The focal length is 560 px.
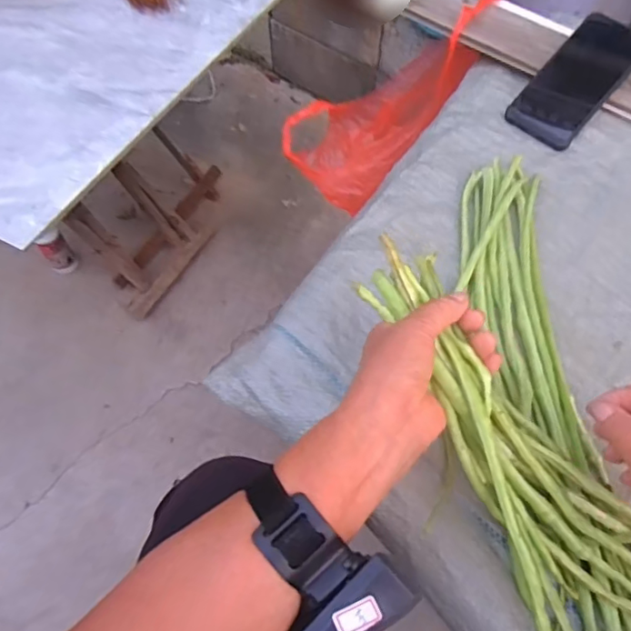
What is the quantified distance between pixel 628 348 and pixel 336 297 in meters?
0.265

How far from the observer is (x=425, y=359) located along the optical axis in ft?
1.126

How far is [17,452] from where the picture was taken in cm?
120.4

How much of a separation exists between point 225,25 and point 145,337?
68.6cm

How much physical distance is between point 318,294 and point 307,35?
1317mm

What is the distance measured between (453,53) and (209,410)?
85.0cm

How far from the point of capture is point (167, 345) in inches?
51.70

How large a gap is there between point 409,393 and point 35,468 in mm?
1097

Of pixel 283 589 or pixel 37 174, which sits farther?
pixel 37 174

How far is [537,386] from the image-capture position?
0.452 m

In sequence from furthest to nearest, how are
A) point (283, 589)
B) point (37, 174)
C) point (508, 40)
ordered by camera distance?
point (37, 174) → point (508, 40) → point (283, 589)

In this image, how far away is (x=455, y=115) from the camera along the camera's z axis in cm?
63.4

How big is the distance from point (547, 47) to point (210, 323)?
0.923 meters

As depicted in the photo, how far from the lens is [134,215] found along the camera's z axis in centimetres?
153.5

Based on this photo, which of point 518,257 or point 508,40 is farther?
point 508,40

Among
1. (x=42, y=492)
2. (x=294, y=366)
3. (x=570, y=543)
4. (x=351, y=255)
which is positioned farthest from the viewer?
(x=42, y=492)

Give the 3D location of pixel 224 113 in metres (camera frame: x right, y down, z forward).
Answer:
(-0.284, -0.636, 1.784)

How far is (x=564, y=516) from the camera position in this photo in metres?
0.365

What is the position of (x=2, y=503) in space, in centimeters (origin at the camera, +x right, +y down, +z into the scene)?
(-62.2, 37.6, 112.8)

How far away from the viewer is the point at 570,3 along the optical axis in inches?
43.17

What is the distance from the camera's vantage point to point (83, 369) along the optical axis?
1.300 metres

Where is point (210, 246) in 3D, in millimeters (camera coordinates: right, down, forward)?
(-261, -171, 1419)

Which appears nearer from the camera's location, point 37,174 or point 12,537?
point 37,174
